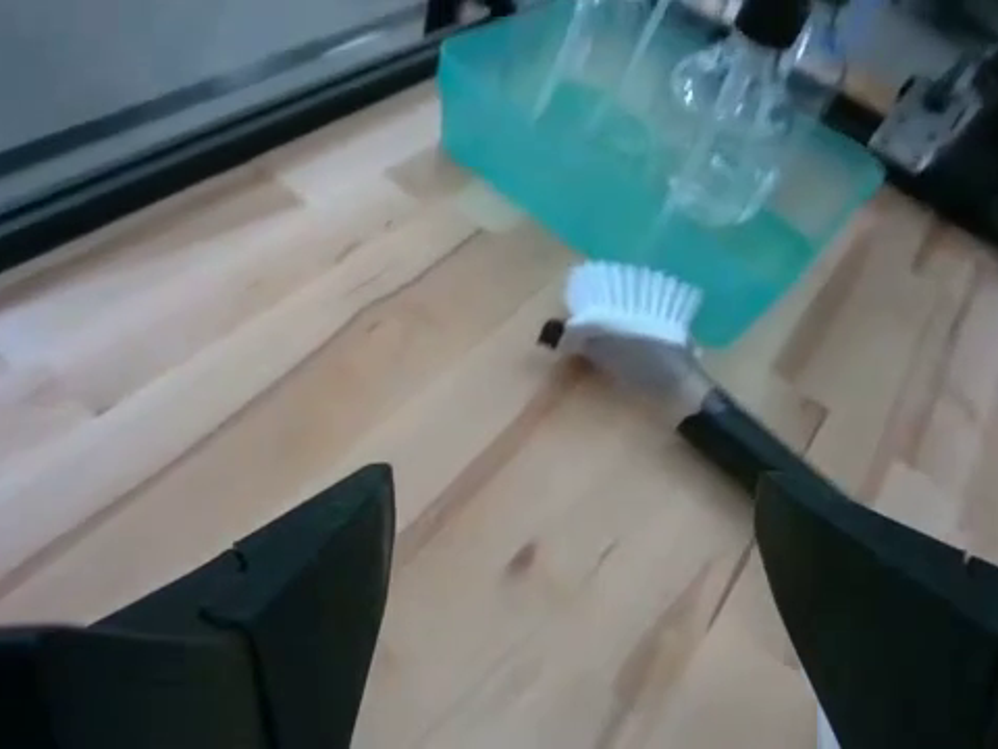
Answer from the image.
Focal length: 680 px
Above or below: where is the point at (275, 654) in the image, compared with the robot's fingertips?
below

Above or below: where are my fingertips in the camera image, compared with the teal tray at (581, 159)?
below

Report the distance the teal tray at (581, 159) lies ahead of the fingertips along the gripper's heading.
0.32 meters

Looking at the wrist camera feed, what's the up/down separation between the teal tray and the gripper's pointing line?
up by 0.04 meters

